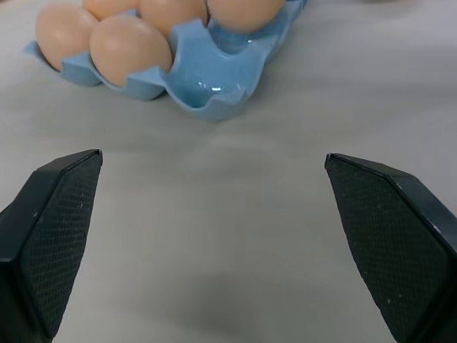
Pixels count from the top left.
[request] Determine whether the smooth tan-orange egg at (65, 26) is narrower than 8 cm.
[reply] yes
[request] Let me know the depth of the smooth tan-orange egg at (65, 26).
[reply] 7.0 in
